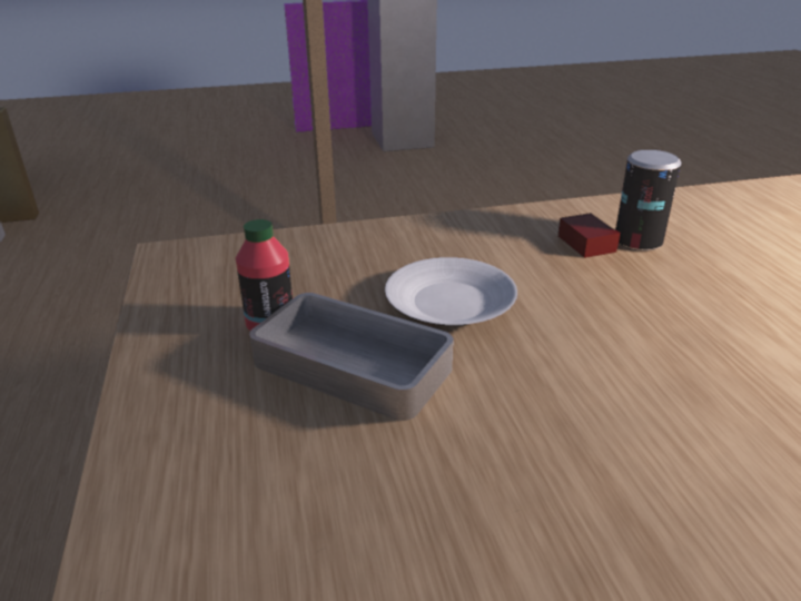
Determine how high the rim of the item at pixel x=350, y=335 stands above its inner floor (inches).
1.2 in.
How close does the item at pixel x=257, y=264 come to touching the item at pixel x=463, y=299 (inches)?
4.2 in.
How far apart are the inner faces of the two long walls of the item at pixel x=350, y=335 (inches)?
3.6 in.
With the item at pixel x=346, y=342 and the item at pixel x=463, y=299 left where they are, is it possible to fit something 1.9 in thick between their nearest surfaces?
Nope.
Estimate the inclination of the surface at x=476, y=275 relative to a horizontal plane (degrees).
29°.
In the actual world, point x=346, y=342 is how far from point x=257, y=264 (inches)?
4.9 in.
